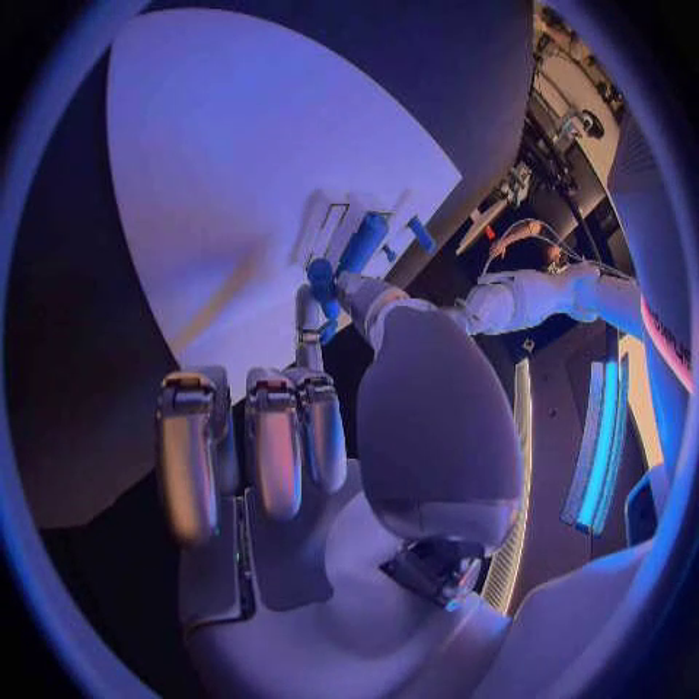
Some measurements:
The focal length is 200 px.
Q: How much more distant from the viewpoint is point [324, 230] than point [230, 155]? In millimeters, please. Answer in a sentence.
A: Point [324, 230] is farther by 70 millimetres.
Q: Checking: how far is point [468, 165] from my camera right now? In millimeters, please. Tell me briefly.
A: Looks like 223 millimetres.
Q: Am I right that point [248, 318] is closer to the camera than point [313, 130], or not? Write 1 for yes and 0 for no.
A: 0
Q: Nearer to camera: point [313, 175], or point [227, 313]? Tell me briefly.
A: Point [313, 175], I think.
